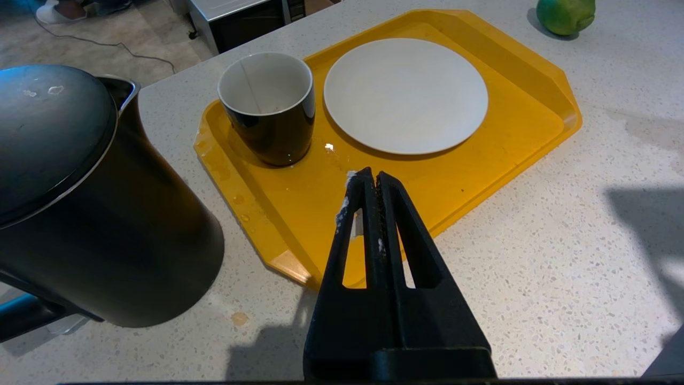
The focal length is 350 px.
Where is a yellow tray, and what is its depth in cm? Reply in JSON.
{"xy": [284, 201], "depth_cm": 36.8}
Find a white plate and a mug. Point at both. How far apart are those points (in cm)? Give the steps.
White plate: at (404, 90), depth ≈ 44.4 cm
Mug: at (267, 81), depth ≈ 36.8 cm
Difference across the image ≈ 16.0 cm
Depth difference = 44.4 - 36.8 = 7.6 cm
Total distance = √(difference across the image² + depth difference²) = √(16.0² + 7.6²) = 17.7 cm
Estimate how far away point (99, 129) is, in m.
0.183
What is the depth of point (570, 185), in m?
0.379
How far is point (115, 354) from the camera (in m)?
0.291
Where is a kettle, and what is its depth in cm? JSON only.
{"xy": [113, 236], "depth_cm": 20.3}
